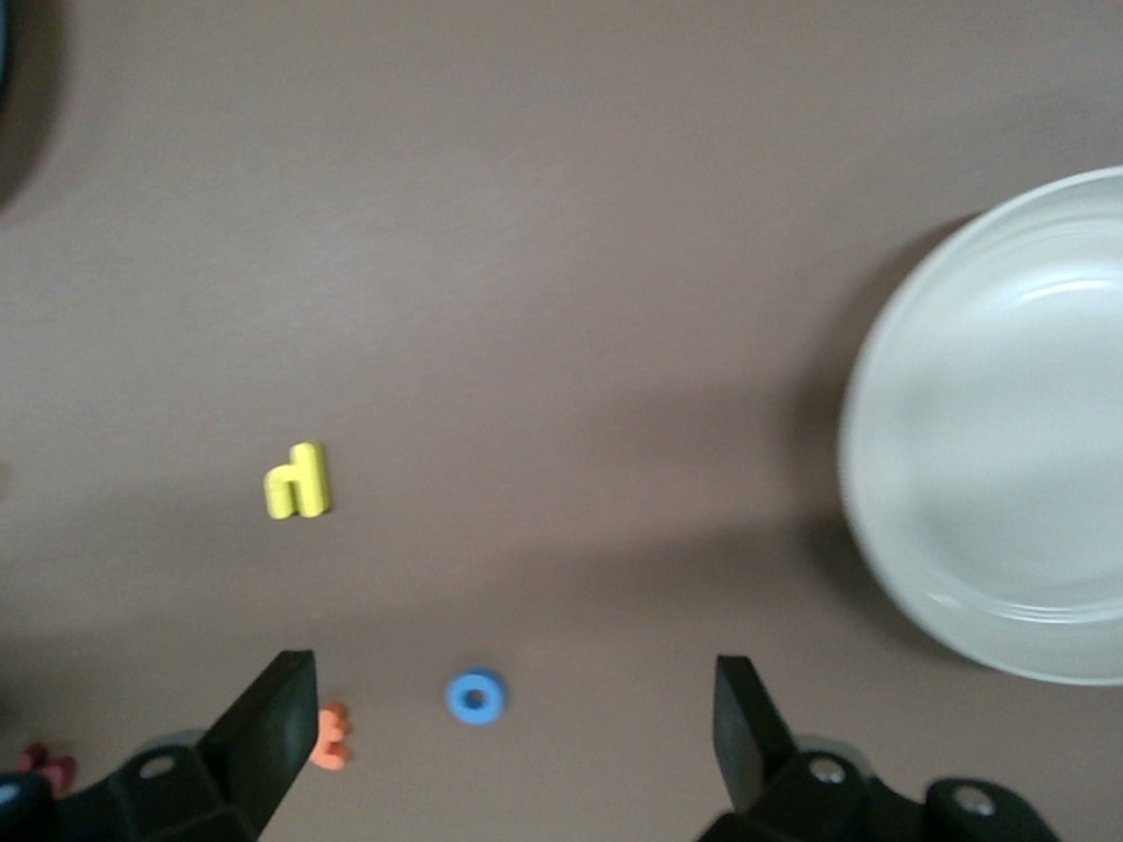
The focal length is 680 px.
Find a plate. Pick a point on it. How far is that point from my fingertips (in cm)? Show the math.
Where the fingertips would meet: at (521, 670), depth ≈ 16.4 cm
Plate: at (979, 448), depth ≈ 27.9 cm
Forward = object depth − fingertip depth = 27.9 − 16.4 = 11.5 cm
Right of the fingertips ≈ 18.2 cm
Down from the fingertips ≈ -5.0 cm
Straight-line distance = √(forward² + right² + down²) = √(11.5² + 18.2² + (-5.0)²) = 22.1 cm
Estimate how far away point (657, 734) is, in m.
0.315
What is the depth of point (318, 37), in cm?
27.9
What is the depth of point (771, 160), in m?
0.272
